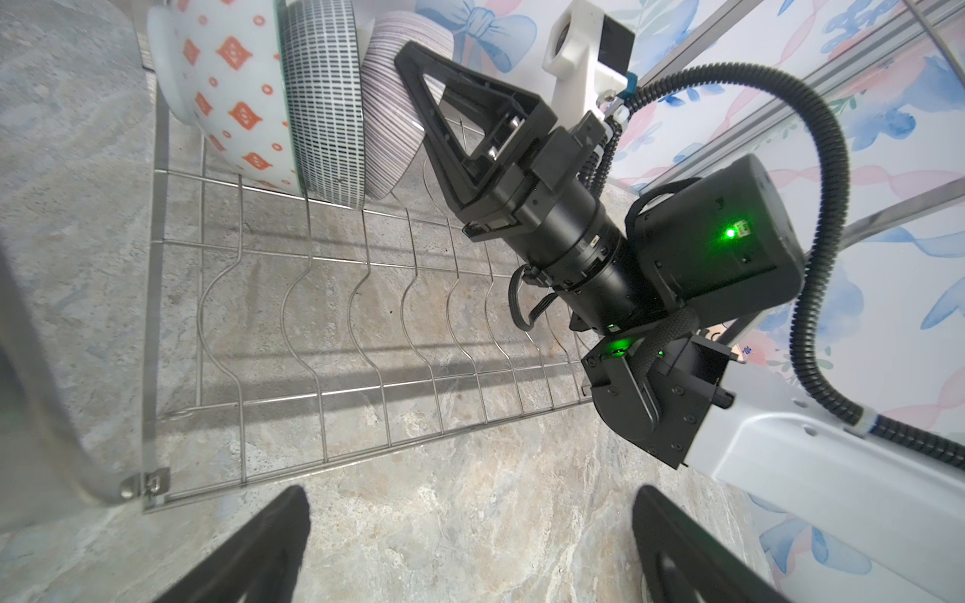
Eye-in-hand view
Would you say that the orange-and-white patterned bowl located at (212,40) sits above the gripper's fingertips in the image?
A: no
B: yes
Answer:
B: yes
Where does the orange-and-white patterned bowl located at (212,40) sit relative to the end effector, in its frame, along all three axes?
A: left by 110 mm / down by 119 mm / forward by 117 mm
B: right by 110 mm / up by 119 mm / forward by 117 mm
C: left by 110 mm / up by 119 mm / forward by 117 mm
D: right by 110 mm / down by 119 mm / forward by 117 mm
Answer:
C: left by 110 mm / up by 119 mm / forward by 117 mm
